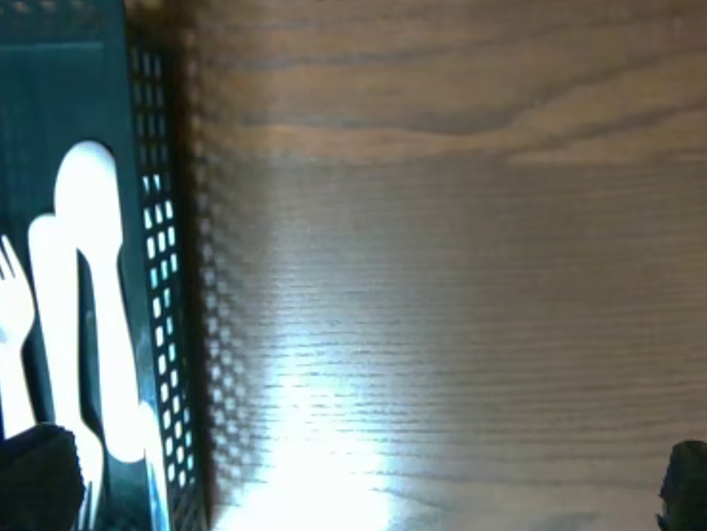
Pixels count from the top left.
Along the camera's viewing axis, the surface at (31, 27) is 0.265 m out.
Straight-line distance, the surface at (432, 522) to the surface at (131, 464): 0.158 m.
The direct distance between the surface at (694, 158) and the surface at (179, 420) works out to 0.263 m.
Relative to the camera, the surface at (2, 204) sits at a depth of 0.297 m.
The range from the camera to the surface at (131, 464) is 0.319 m.
